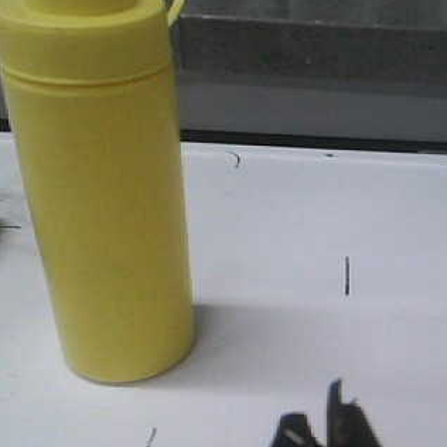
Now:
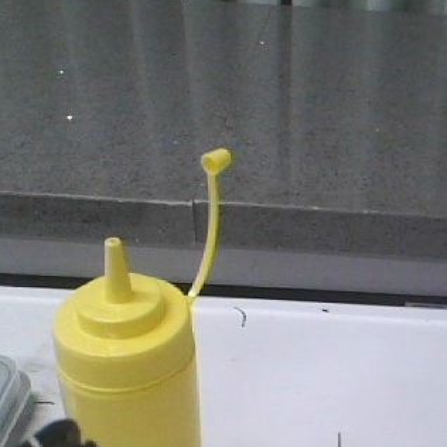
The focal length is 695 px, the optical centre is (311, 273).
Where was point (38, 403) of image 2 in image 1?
[3, 227]
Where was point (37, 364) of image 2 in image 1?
[4, 194]
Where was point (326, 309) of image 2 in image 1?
[330, 154]
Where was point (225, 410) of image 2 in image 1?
[216, 237]
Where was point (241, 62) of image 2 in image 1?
out of view
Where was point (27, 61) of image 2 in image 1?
out of view
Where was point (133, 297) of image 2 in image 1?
out of view
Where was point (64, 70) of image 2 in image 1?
out of view
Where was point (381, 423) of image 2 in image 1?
[394, 249]
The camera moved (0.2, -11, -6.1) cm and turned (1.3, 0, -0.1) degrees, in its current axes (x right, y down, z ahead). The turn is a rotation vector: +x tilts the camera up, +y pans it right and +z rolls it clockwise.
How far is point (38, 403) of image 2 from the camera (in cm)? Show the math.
Match in image 1: (3, 227)
Lens distortion: small
Corrected for the turn = (3, 227) rotated by (-1.3, 0, 0.1) degrees = (3, 242)
Disparity in y = 242 - 403 = -161 px
Pixels from centre = 242 - 273 = -31 px
Depth = (focal length * move down - pixels from centre * move ahead) / disparity = (695 * (-11) - (-31) * (-6.1)) / (-161) = (-7645 - 189.1) / (-161) = -7834.1 / (-161) = 48.7 cm
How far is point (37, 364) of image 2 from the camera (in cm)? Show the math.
Match in image 1: (4, 194)
Lens distortion: small
Corrected for the turn = (4, 194) rotated by (-1.3, 0, 0.1) degrees = (5, 209)
Disparity in y = 209 - 364 = -155 px
Pixels from centre = 209 - 273 = -64 px
Depth = (focal length * move down - pixels from centre * move ahead) / disparity = (695 * (-11) - (-64) * (-6.1)) / (-155) = (-7645 - 390.4) / (-155) = -8035.4 / (-155) = 51.8 cm
